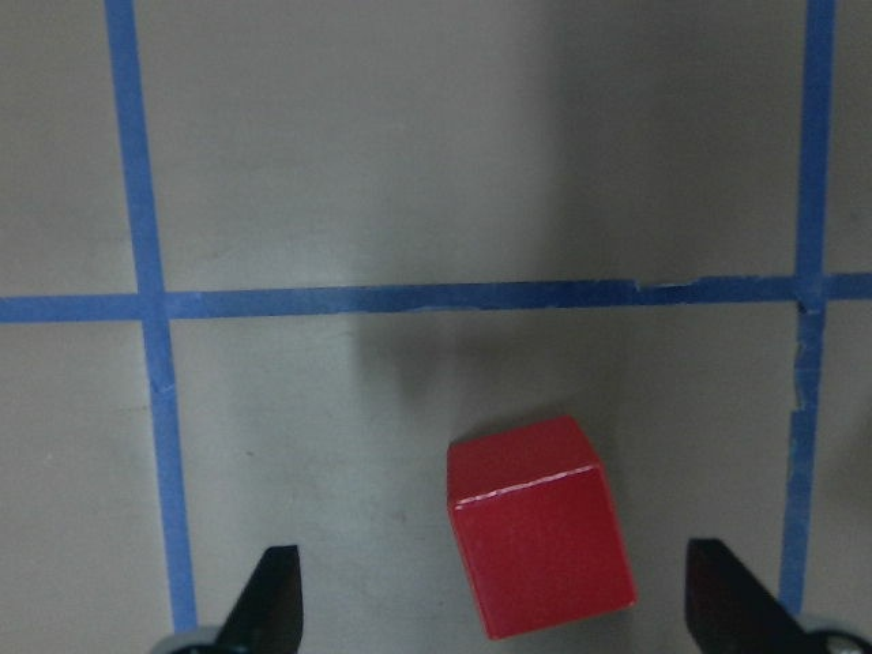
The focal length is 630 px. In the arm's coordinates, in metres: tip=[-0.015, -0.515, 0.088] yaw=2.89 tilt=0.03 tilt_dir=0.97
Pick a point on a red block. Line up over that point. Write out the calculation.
Red block: at (540, 545)
Going straight down, the gripper lands at: (482, 505)
Error right in the picture ≈ 0.018 m
Error up in the picture ≈ -0.013 m
Picture right, in the arm's axes = (cos(yaw), sin(yaw)) = (cos(2.89), sin(2.89)) = (-0.969, 0.249)
Picture up, in the arm's axes = (-sin(yaw), cos(yaw)) = (-0.249, -0.969)
Move = error right * picture right + error up * picture up = 0.018 * (-0.969, 0.249) + (-0.013) * (-0.249, -0.969) = (-0.014, 0.017) m
New position = tip + move = (-0.015, -0.515) + (-0.014, 0.017) = (-0.029, -0.498) m
Distance to move = sqrt((-0.014)^2 + 0.017^2) = 0.022 m
Already lined up (within 0.02 m)? 0.022 >= 0.02, so no
